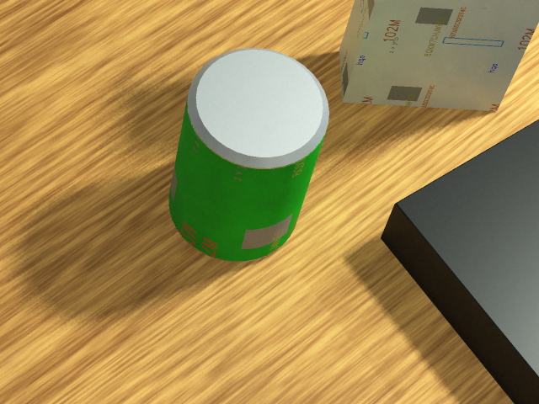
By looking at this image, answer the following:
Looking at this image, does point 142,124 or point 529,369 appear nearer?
point 529,369

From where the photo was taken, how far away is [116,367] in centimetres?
94.1

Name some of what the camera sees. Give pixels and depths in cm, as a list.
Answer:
- can (246, 153): 88.9 cm

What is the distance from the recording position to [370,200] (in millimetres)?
1016

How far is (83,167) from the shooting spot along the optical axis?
99.9cm

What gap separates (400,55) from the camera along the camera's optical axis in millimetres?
1005

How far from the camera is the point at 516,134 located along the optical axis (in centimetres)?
100.3

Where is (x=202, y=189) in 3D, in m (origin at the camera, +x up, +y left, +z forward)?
(0.006, 0.035, 0.927)

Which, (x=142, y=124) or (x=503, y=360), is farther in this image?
(x=142, y=124)

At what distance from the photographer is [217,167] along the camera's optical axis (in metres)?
0.90

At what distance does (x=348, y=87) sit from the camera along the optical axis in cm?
103.2

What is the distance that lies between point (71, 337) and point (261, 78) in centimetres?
17.4

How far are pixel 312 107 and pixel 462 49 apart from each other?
13.3cm

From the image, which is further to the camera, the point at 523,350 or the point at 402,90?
the point at 402,90

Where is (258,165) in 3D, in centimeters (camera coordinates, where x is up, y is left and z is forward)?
(1.9, 0.5, 89.0)

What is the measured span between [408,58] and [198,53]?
0.13m

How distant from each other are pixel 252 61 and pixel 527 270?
19.1cm

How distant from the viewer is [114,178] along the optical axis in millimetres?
998
